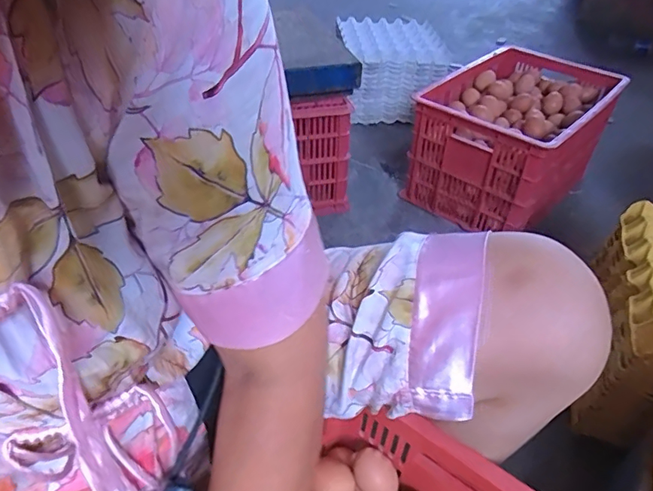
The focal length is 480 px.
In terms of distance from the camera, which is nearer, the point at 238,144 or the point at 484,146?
the point at 238,144

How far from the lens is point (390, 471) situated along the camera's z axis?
0.496 meters

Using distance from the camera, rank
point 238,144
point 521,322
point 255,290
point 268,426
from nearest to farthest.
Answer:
1. point 238,144
2. point 255,290
3. point 268,426
4. point 521,322

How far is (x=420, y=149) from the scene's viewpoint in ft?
3.601

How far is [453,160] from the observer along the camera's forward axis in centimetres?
104.9

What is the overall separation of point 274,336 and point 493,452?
30.5 cm

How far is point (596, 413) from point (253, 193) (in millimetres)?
639

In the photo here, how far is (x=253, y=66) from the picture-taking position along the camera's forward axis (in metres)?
0.197

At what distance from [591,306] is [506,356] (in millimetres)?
63

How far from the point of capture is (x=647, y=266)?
66.7 cm

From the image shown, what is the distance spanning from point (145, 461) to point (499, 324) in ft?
0.855

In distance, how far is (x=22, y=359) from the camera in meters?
0.194

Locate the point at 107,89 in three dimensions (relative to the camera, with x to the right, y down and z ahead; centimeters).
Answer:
(-7.7, -5.5, 16.9)

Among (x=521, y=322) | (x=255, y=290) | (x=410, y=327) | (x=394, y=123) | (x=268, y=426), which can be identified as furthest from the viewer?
(x=394, y=123)

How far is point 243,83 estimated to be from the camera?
19.6 cm

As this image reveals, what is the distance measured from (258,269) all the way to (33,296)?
9.6 centimetres

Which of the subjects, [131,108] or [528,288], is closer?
[131,108]

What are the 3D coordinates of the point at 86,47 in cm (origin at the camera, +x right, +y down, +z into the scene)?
(-8.1, -6.7, 16.1)

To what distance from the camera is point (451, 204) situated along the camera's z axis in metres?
1.114

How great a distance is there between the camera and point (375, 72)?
1.457 meters

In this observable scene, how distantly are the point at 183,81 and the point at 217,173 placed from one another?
0.041m

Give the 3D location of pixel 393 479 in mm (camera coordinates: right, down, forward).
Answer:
(70, 241, 495)
